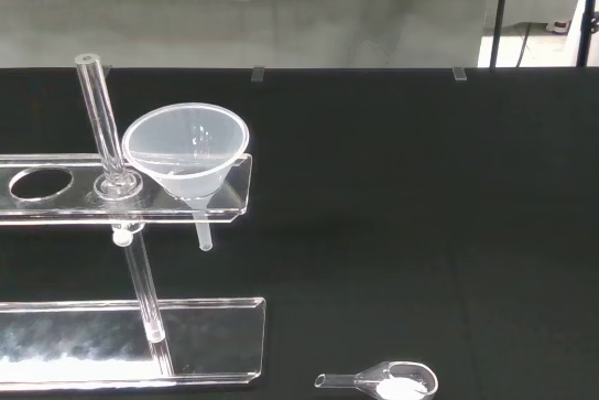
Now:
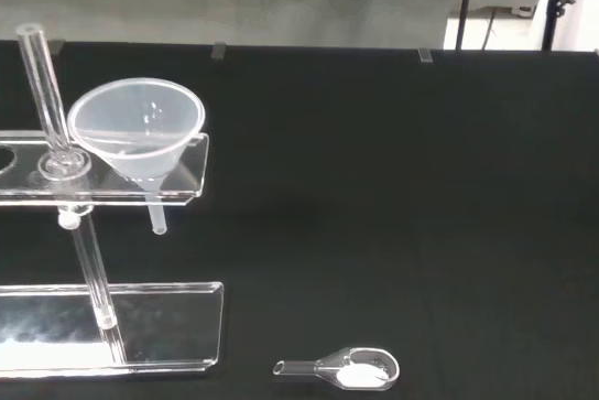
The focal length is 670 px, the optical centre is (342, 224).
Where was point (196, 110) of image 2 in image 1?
[241, 132]
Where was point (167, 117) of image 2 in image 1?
[214, 139]
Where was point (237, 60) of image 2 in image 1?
[276, 82]
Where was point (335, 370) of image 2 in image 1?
[375, 384]
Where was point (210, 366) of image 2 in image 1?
[254, 379]
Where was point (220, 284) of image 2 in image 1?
[262, 300]
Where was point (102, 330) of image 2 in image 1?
[151, 343]
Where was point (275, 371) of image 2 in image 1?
[317, 384]
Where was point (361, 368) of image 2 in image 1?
[400, 382]
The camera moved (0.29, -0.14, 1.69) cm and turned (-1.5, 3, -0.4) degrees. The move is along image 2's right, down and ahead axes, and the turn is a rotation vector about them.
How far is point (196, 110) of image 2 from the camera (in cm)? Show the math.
Same point in image 1: (241, 132)
Lens distortion: small
Without the rotation = (241, 132) rotated by (1.5, -3, 0.4) degrees = (205, 112)
Disparity in x = 205 - 196 = 9 px, too small to triangulate
Depth by eye: about 46.7 cm
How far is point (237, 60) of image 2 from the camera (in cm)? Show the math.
Same point in image 1: (276, 82)
Lens distortion: small
Without the rotation = (276, 82) rotated by (1.5, -3, 0.4) degrees = (241, 62)
Disparity in x = 241 - 237 = 4 px, too small to triangulate
Depth by eye: about 98.0 cm
